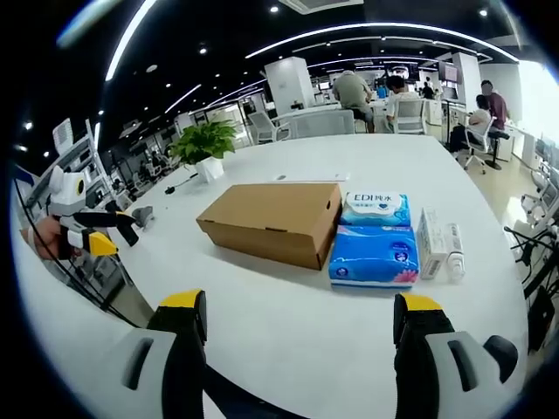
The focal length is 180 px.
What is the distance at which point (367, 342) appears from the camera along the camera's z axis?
18.9cm

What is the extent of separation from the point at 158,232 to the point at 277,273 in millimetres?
583

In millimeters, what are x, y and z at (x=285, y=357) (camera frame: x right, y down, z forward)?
(-7, 203, 200)

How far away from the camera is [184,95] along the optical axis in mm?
4083

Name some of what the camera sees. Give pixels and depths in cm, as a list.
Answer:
- closed brown cardboard shoe box (275, 218): 31.7 cm
- white round table (262, 288): 31.4 cm
- potted plant (205, 140): 79.6 cm

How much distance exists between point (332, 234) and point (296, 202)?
0.301 ft

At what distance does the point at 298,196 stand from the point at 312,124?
1038 mm

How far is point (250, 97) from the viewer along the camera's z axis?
16.906ft

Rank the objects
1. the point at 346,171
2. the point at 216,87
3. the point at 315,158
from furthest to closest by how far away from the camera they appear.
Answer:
1. the point at 216,87
2. the point at 315,158
3. the point at 346,171

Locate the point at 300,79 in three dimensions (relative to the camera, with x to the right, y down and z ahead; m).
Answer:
(0.260, -3.577, 4.032)

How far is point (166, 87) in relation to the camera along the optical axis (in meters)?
3.175

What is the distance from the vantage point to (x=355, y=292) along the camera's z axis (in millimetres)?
262

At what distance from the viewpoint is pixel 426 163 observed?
53.2 centimetres

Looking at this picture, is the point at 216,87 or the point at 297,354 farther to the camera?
the point at 216,87

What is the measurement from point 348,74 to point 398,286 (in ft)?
9.622

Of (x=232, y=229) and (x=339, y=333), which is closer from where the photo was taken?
(x=339, y=333)

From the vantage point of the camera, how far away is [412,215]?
35.9 cm

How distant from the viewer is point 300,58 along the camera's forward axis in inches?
152.13
